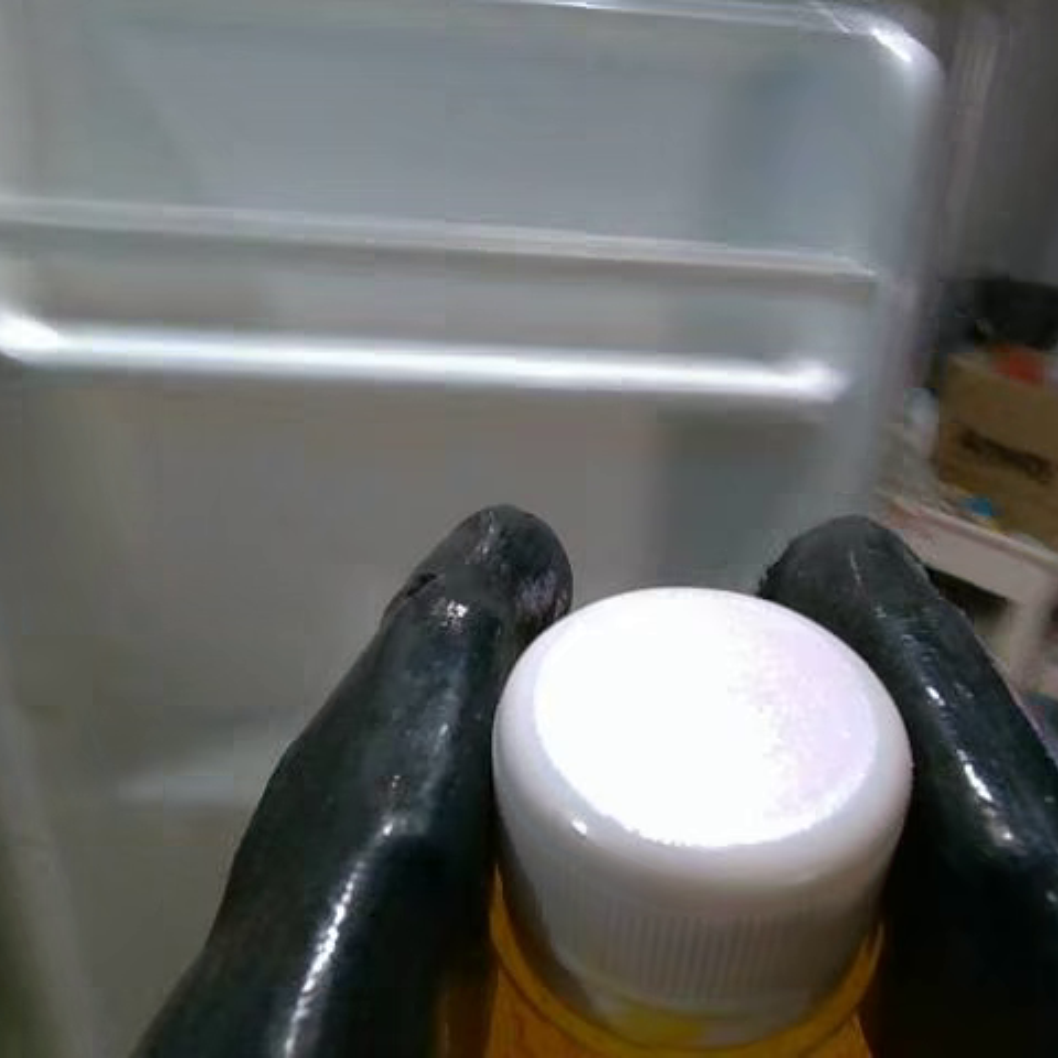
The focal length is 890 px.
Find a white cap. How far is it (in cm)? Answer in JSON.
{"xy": [702, 754], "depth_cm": 5.9}
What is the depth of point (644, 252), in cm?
32.0
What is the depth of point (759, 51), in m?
0.34
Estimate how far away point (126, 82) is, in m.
0.32
